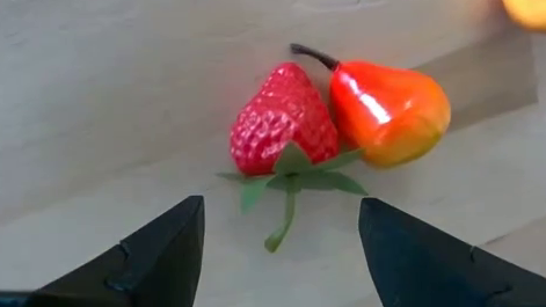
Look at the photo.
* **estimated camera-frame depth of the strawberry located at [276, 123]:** 3.8 inches.
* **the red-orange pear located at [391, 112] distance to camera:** 4.1 inches.
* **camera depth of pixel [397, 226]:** 3.3 inches.
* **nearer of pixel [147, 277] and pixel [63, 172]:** Pixel [147, 277].
